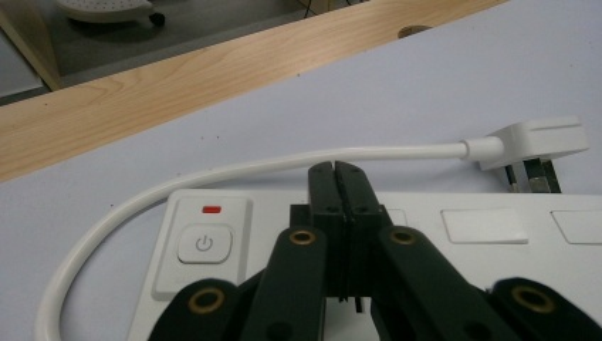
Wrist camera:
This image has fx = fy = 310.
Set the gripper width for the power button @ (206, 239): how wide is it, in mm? 17 mm
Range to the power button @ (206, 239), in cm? 10.7 cm
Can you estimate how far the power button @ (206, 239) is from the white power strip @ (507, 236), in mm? 109 mm
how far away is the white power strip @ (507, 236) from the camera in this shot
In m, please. 0.112 m
